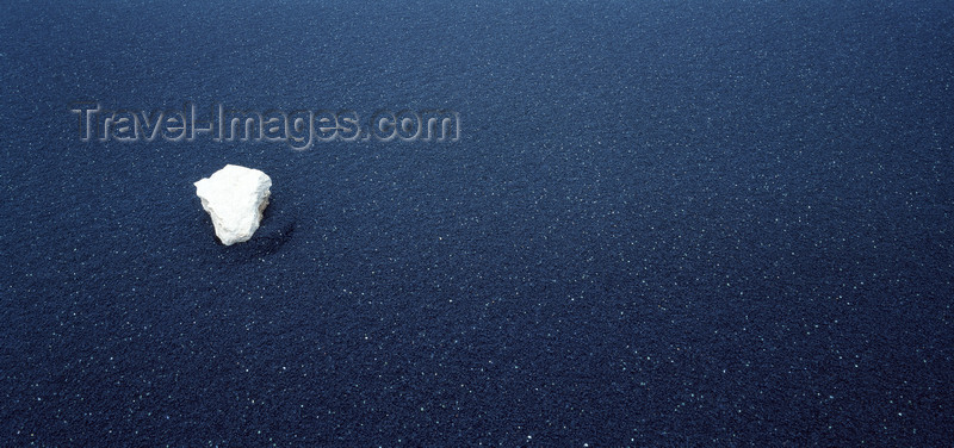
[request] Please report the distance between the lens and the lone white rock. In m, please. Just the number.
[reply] 1.59
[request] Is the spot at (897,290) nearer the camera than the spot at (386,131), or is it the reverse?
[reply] spot at (897,290)
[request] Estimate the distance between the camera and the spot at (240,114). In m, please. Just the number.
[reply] 2.02
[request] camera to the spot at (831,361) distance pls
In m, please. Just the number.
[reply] 1.39
